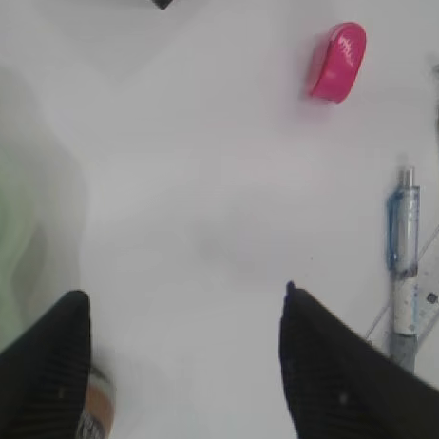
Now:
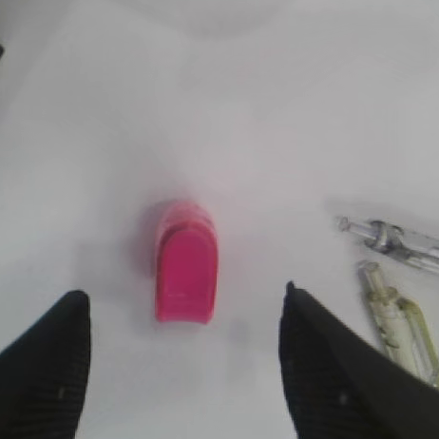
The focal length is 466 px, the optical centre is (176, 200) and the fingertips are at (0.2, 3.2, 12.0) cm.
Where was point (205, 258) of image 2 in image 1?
[354, 55]
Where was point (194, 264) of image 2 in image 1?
[347, 56]
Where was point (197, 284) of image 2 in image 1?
[345, 70]
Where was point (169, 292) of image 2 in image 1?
[327, 72]
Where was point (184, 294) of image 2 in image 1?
[335, 75]
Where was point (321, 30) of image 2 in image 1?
out of view
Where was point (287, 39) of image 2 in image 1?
out of view
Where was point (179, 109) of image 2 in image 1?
out of view
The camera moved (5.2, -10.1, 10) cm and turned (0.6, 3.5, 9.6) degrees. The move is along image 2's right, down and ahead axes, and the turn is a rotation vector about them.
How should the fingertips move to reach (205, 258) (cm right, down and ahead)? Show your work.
Match in image 1: (354, 55)
Lens distortion: small
Corrected for the turn = (354, 55) rotated by (-0.6, -3.5, -9.6) degrees = (296, 38)
Parallax in y = 38 − 258 = -220 px
Pixels from centre = 38 − 200 = -162 px
Depth = (focal length × move down − pixels from centre × move ahead) / parallax = (466 × (-10.1) − (-162) × 10) / (-220) = (-4706.6 − (-1620)) / (-220) = -3086.6 / (-220) = 14.0 cm
Right of the camera = (x − centre x) × depth / focal length = (205 − 176) × 14.0 / 466 = 0.9 cm
Down from the camera = (y − centre y) × depth / focal length = (258 − 200) × 14.0 / 466 = 1.7 cm
Offset = (right, down, depth) − fingertips = (0.9, 1.7, 14.0) − (0.2, 3.2, 12.0) = (0.7, -1.5, 2.0) cm
Between the fingers? no
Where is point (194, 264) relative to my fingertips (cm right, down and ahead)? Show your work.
Match in image 1: (347, 56)
Lens distortion: small
Corrected for the turn = (347, 56) rotated by (-0.6, -3.5, -9.6) degrees = (290, 40)
Parallax in y = 40 − 264 = -224 px
Pixels from centre = 40 − 200 = -160 px
Depth = (focal length × move down − pixels from centre × move ahead) / parallax = (466 × (-10.1) − (-160) × 10) / (-224) = (-4706.6 − (-1600)) / (-224) = -3106.6 / (-224) = 13.9 cm
Right of the camera = (x − centre x) × depth / focal length = (194 − 176) × 13.9 / 466 = 0.5 cm
Down from the camera = (y − centre y) × depth / focal length = (264 − 200) × 13.9 / 466 = 1.9 cm
Offset = (right, down, depth) − fingertips = (0.5, 1.9, 13.9) − (0.2, 3.2, 12.0) = (0.3, -1.3, 1.9) cm
Between the fingers? no
